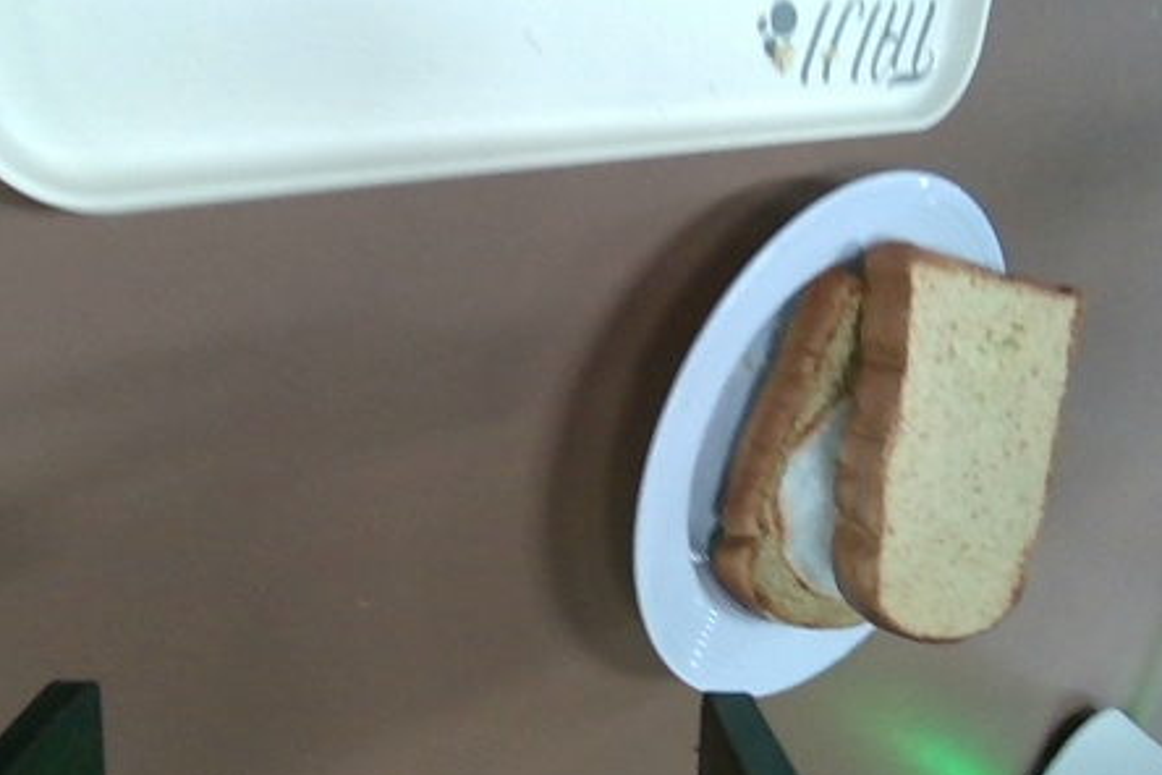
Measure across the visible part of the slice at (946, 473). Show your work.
Actual size ≈ 13.9 cm
Edges: (924, 640), (975, 266)
Size in pixels = √((975 - 924)² + (640 - 266)²) = 377 px
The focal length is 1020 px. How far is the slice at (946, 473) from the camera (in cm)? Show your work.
Depth = focal length · actual size / size in pixels = 1020 · 13.9 / 377 = 37.6 cm
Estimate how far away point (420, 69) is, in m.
0.278
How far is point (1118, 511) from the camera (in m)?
0.665
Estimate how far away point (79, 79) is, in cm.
23.0
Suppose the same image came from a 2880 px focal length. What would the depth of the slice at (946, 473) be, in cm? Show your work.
Depth = focal length · actual size / size in pixels = 2880 · 13.9 / 377 = 106.2 cm
